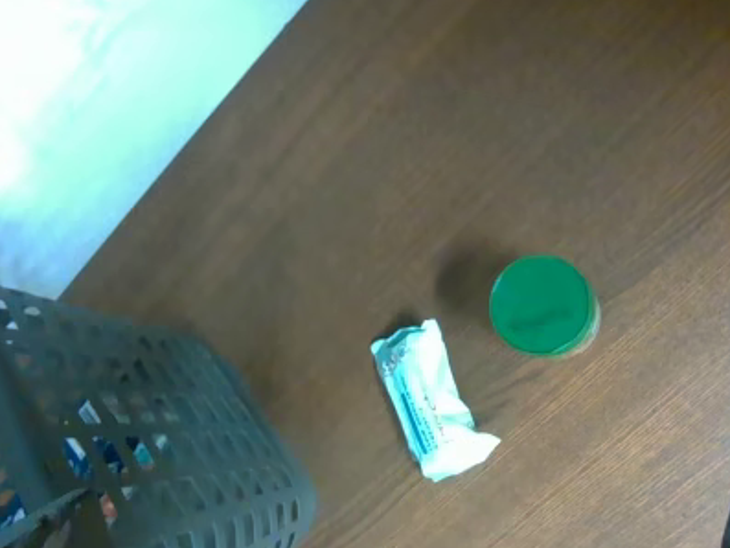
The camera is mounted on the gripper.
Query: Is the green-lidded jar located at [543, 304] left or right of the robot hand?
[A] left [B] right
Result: B
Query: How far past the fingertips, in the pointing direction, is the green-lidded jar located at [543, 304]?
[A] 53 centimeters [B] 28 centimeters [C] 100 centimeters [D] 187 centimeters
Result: B
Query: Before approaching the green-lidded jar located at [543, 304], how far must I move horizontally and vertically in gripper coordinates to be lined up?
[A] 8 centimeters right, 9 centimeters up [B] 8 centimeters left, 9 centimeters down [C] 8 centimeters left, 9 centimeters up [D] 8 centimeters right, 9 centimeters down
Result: D
